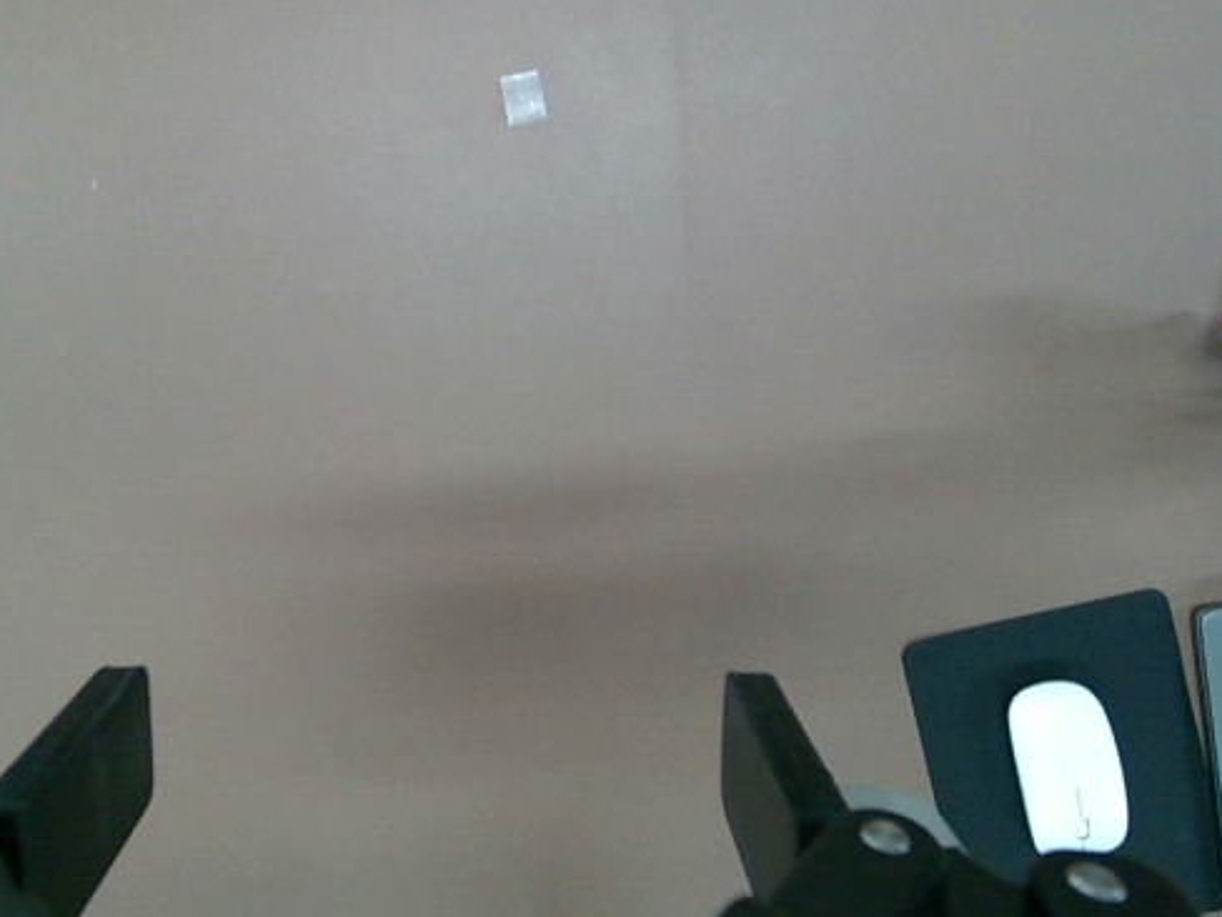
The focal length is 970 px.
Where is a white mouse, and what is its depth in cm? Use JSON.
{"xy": [1065, 767], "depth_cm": 57.6}
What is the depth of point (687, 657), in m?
0.609
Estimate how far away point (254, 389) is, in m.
0.617
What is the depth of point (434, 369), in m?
0.608
